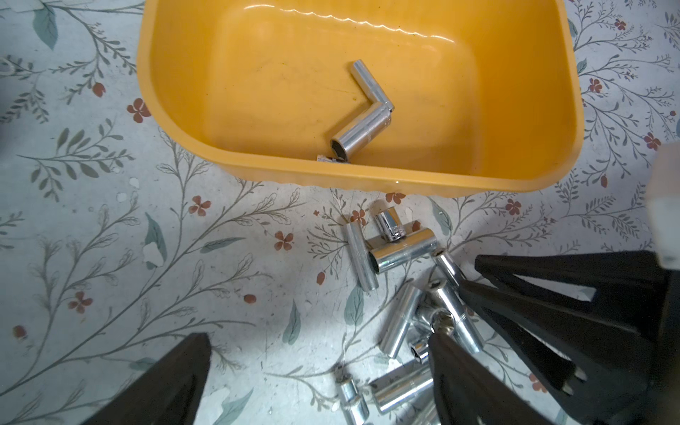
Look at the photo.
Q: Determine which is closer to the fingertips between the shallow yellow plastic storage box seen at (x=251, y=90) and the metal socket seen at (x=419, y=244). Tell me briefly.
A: The answer is the metal socket.
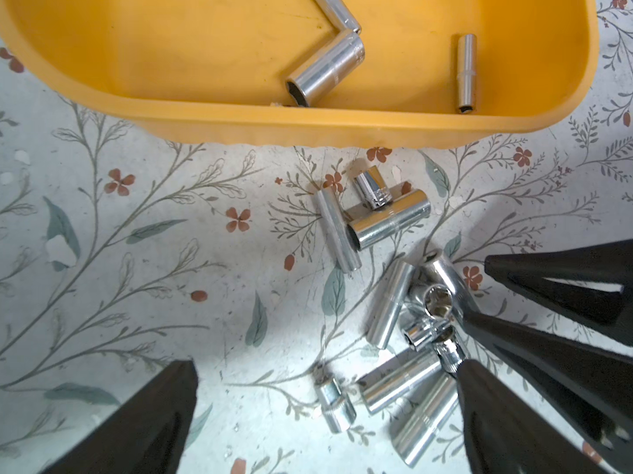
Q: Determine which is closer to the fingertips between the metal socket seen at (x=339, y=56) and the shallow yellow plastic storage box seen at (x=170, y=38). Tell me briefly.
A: The answer is the metal socket.
